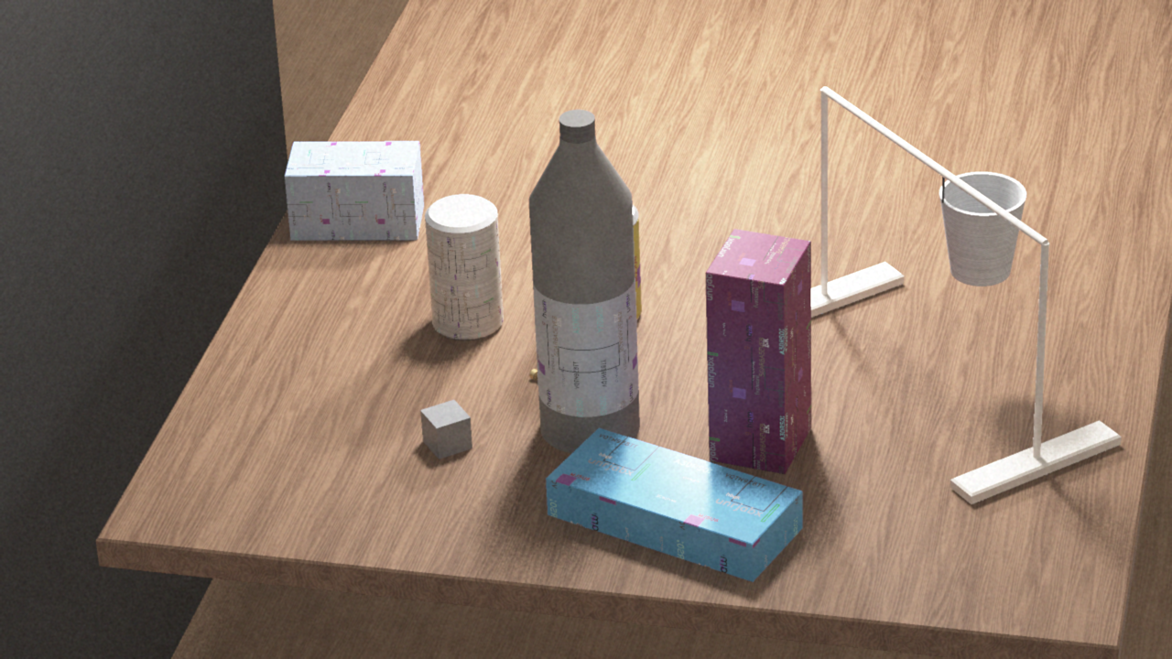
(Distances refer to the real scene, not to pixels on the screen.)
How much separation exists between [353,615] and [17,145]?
911mm

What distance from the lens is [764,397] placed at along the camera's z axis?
295.4 cm

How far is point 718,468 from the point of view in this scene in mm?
2932

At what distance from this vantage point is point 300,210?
333.3cm

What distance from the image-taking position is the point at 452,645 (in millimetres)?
4104

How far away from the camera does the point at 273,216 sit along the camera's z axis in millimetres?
4345

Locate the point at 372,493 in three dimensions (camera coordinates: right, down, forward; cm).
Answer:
(-18.4, 14.2, 298.8)

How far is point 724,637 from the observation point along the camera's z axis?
161.36 inches

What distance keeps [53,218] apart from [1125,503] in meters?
1.233

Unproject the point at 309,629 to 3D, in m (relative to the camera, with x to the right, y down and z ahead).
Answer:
(-0.331, 0.358, 4.142)

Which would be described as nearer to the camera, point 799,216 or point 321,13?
point 799,216

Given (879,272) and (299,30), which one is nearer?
(879,272)

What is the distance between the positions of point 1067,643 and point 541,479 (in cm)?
49.2

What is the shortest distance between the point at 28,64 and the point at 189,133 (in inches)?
20.60

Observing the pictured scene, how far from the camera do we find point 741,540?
2.844 metres

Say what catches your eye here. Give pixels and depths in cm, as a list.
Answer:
- cup (982,228): 297.0 cm
- cube (446,429): 301.7 cm

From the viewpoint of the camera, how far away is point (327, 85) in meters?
5.294

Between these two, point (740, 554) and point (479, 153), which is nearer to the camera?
point (740, 554)
